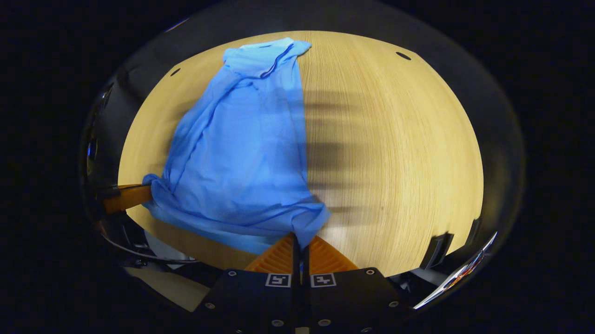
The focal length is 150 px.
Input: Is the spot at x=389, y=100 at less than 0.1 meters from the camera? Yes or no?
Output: no
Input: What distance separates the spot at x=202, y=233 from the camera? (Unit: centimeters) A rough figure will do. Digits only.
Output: 16
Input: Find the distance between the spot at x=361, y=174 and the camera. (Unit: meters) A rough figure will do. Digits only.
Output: 0.17
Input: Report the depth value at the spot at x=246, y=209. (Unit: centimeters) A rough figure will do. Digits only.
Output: 16
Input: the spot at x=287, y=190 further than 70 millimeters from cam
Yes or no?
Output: yes
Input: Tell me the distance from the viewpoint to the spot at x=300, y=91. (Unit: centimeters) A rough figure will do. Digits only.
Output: 20
